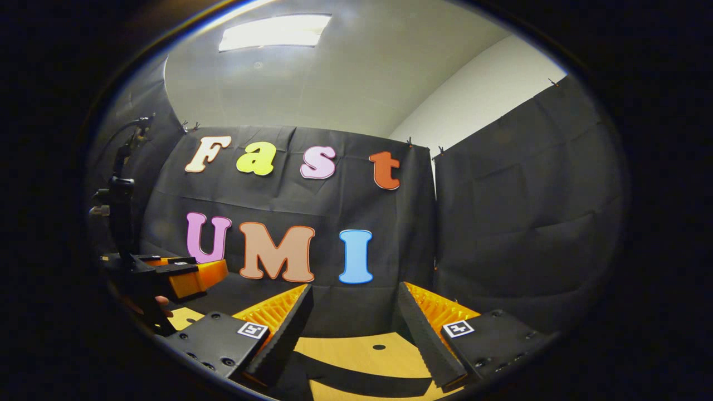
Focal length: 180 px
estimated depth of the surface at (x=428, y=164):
114.9 cm.
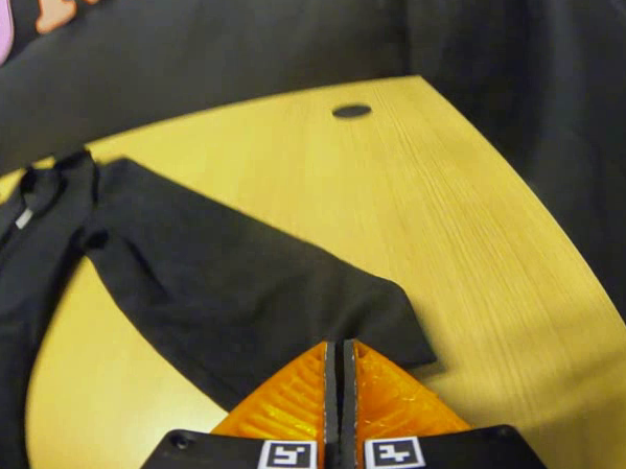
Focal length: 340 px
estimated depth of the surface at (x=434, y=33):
51.9 cm.
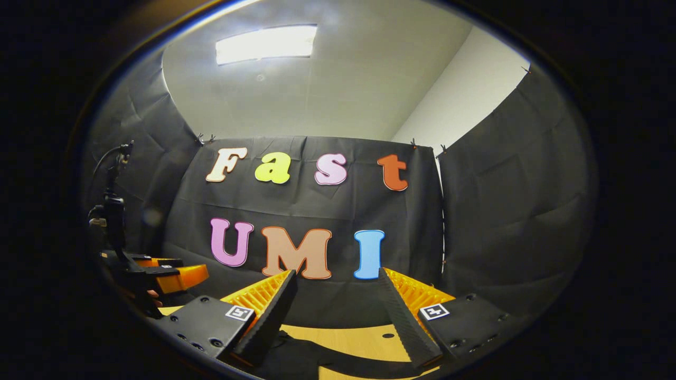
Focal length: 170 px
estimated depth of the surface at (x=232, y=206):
89.2 cm.
